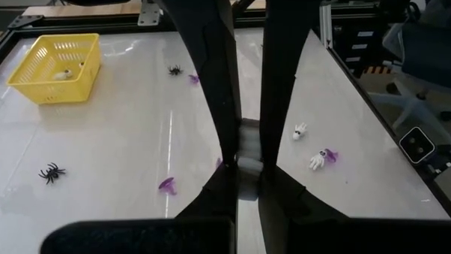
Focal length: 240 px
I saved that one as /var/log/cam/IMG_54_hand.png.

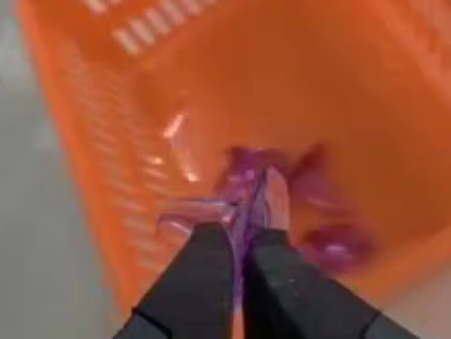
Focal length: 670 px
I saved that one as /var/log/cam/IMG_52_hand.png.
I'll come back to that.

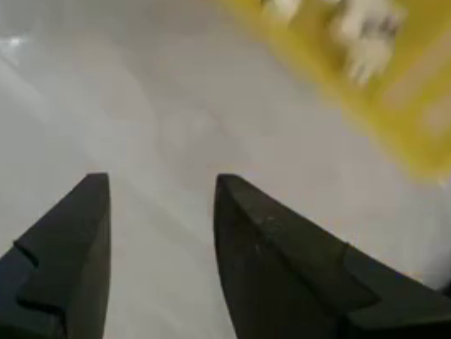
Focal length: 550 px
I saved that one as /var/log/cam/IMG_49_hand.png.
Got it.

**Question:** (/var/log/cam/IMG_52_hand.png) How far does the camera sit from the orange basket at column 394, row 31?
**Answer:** Estimated at 0.221m.

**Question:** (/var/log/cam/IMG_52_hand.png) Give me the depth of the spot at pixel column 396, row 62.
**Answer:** 0.220m, roughly.

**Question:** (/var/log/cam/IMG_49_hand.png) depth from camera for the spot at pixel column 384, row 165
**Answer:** 0.286m or so.

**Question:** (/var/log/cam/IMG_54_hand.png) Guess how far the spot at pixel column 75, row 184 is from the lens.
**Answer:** Estimated at 0.331m.

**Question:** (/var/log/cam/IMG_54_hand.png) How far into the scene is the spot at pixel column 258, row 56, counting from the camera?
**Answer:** Looks like 0.542m.

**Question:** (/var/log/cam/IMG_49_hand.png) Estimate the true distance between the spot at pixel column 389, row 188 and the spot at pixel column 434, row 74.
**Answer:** Looks like 0.066m.

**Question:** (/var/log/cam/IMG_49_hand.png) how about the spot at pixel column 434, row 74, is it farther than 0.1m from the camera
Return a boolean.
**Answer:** true

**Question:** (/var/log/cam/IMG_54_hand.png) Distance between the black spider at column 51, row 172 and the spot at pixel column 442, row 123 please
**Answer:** Somewhere around 2.055m.

